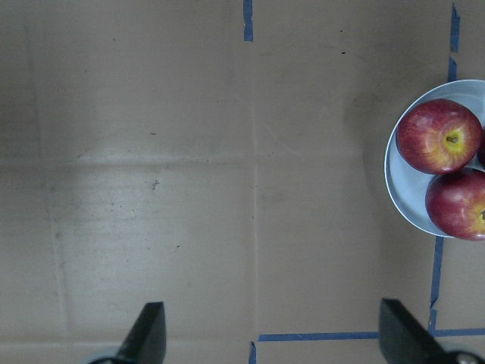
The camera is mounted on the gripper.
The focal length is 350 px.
which way from the plate seen at x=406, y=183 are the jaws in the image, right or left? Format: JSON
=> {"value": "left"}
To keep away from the apple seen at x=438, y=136, should the gripper head left or head right? Format: JSON
=> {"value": "left"}
